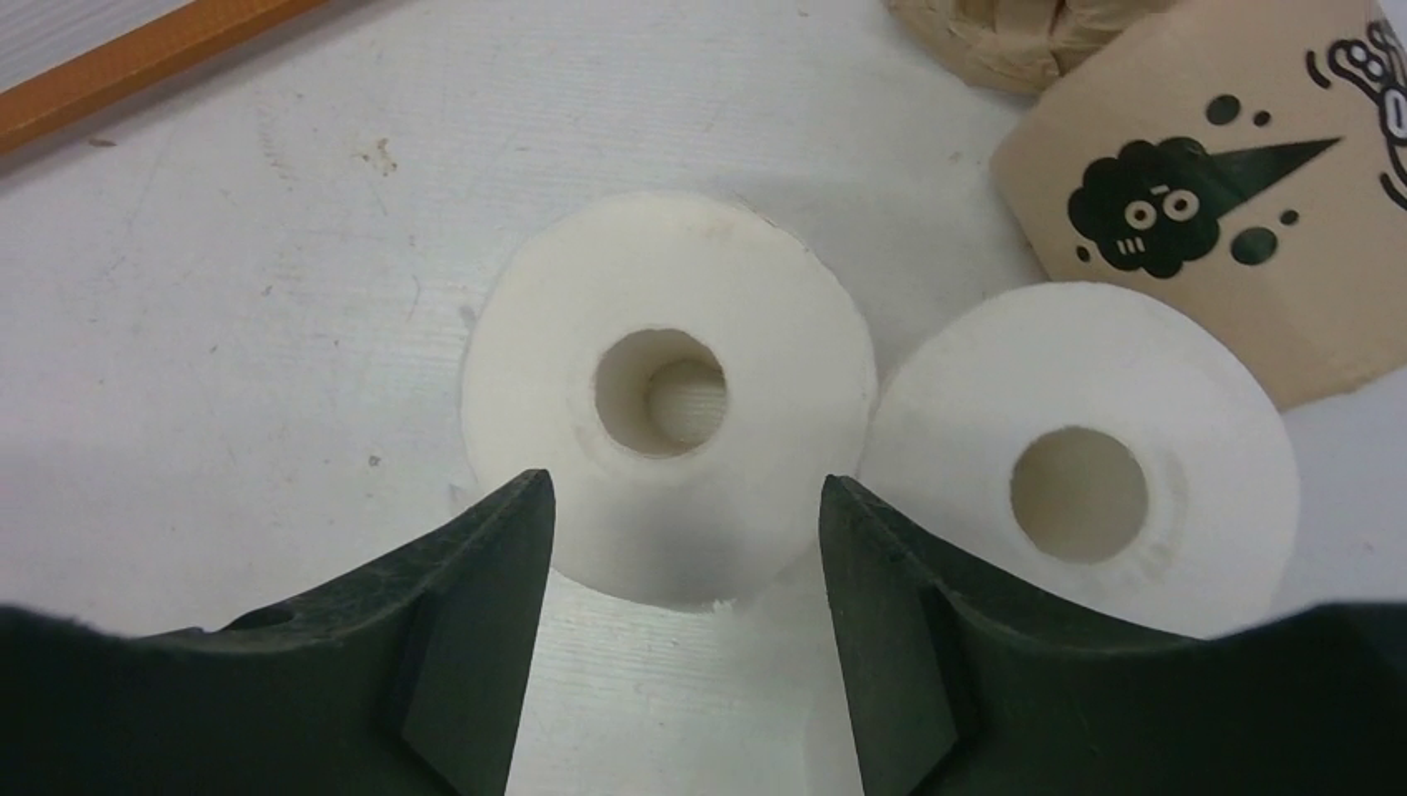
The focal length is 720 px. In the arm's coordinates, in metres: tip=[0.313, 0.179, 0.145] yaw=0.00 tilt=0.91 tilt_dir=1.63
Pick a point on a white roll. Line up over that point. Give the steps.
White roll: at (1077, 448)
Where the gripper would land: (696, 471)
Offset right in the image ≈ 0.101 m
Offset up in the image ≈ 0.007 m
Image right, in the arm's axes = (cos(yaw), sin(yaw)) = (cos(0.00), sin(0.00)) = (1.000, 0.000)
Image up, in the arm's axes = (-sin(yaw), cos(yaw)) = (0.000, 1.000)
Move = offset right * image right + offset up * image up = 0.101 * (1.000, 0.000) + 0.007 * (0.000, 1.000) = (0.101, 0.007) m
Target = tip + move = (0.313, 0.179) + (0.101, 0.007) = (0.414, 0.186) m
Distance to move = sqrt(0.101^2 + 0.007^2) = 0.101 m
Lined up before the move (within 0.02 m)? 0.101 >= 0.02, so no
